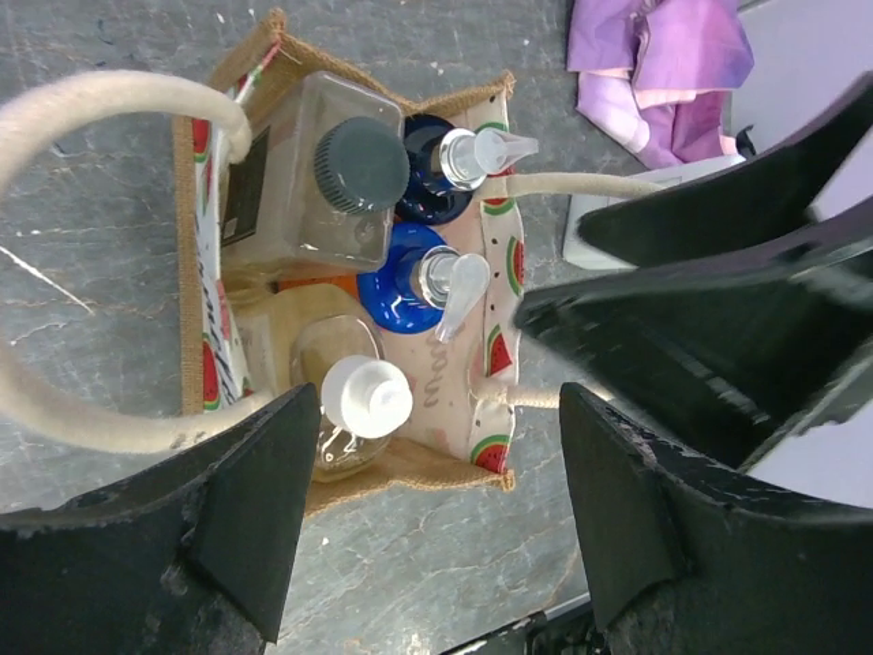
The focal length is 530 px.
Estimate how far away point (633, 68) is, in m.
0.540
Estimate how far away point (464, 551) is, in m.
0.466
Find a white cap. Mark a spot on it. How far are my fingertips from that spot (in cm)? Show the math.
Where the fingertips would meet: at (436, 395), depth ≈ 14.9 cm
White cap: at (364, 389), depth ≈ 19.9 cm
Forward = object depth - fingertip depth = 19.9 - 14.9 = 5.0 cm
Right of the fingertips ≈ -2.7 cm
Down from the fingertips ≈ 0.4 cm
Straight-line distance = √(forward² + right² + down²) = √(5.0² + (-2.7)² + 0.4²) = 5.7 cm
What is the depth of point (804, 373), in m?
0.139
